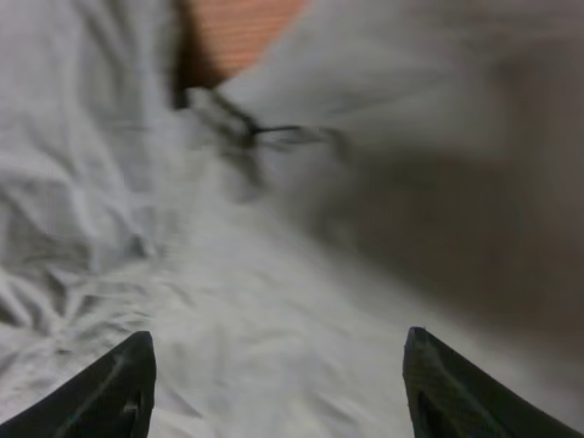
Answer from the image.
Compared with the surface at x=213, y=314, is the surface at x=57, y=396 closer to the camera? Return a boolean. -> true
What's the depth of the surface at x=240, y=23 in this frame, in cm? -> 25.1cm, roughly.
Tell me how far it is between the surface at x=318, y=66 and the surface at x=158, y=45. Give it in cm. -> Just about 11.0cm.
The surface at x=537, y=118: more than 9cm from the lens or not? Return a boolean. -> true
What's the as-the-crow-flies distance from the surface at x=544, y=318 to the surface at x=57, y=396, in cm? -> About 21.1cm.
